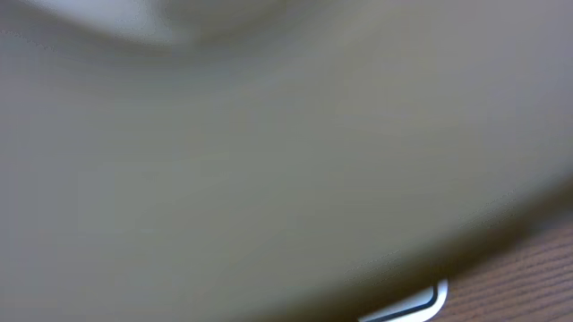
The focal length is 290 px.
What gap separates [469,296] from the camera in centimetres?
12.9

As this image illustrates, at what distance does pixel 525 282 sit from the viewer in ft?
0.444

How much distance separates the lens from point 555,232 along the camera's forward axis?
138mm

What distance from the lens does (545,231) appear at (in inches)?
5.41

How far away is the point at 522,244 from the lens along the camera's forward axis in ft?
0.442

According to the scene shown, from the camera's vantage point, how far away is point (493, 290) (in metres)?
0.132

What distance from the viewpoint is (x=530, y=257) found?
0.136 metres
